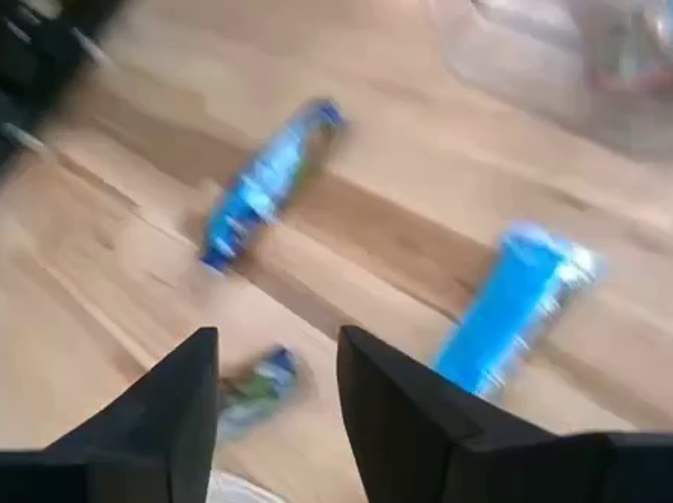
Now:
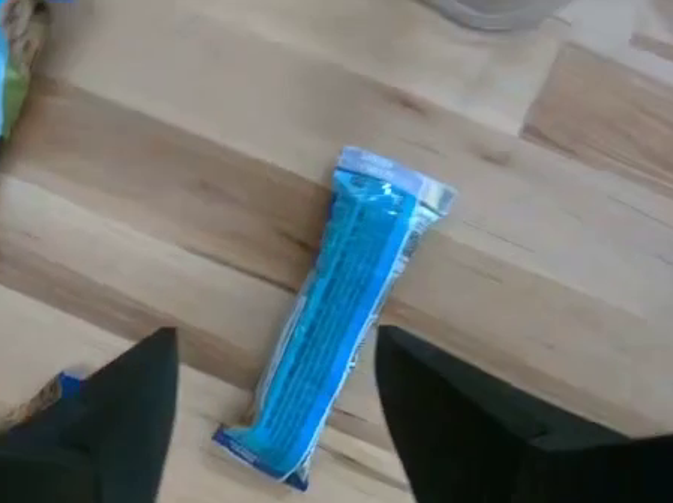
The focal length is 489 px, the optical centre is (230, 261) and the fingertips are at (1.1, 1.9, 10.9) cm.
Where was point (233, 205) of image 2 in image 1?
[421, 255]
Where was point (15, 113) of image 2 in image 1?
[296, 183]
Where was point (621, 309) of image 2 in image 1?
out of view
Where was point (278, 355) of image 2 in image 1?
[435, 357]
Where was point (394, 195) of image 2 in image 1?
[552, 255]
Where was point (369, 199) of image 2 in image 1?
[528, 255]
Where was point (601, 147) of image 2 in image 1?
out of view
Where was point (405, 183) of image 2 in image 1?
[561, 246]
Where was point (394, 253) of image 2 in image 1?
[545, 294]
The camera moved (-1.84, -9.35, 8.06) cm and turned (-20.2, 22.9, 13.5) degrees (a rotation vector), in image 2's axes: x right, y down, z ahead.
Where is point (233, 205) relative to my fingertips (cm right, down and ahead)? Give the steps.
Same point in image 1: (421, 255)
Lens distortion: small
Corrected for the turn = (421, 255) rotated by (20.2, -22.9, -13.5) degrees = (195, 57)
Shift in y = 57 - 205 = -148 px
Pixels from centre = 57 - 261 = -204 px
Depth = (focal length * move down - pixels from centre * move ahead) / shift = (489 * (-9.35) - (-204) * 8.06) / (-148) = (-4572.15 - (-1644.24)) / (-148) = -2927.91 / (-148) = 19.8 cm
Right of the camera = (x - centre x) * depth / focal length = (233 - 230) * 19.8 / 489 = 0.1 cm
Down from the camera = (y - centre y) * depth / focal length = (205 - 261) * 19.8 / 489 = -2.3 cm
Offset = (right, down, depth) - fingertips = (0.1, -2.3, 19.8) - (1.1, 1.9, 10.9) = (-1.0, -4.2, 8.9) cm
Would closing now pinch that exact spot? no
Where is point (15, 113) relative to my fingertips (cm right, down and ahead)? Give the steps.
Same point in image 1: (296, 183)
Lens distortion: small
Corrected for the turn = (296, 183) rotated by (20.2, -22.9, -13.5) degrees = (44, -11)
Shift in y = -11 - 113 = -124 px
Pixels from centre = -11 - 261 = -272 px
Depth = (focal length * move down - pixels from centre * move ahead) / shift = (489 * (-9.35) - (-272) * 8.06) / (-124) = (-4572.15 - (-2192.32)) / (-124) = -2379.83 / (-124) = 19.2 cm
Right of the camera = (x - centre x) * depth / focal length = (15 - 230) * 19.2 / 489 = -8.4 cm
Down from the camera = (y - centre y) * depth / focal length = (113 - 261) * 19.2 / 489 = -5.8 cm
Offset = (right, down, depth) - fingertips = (-8.4, -5.8, 19.2) - (1.1, 1.9, 10.9) = (-9.5, -7.7, 8.3) cm
Would closing now pinch that exact spot? no
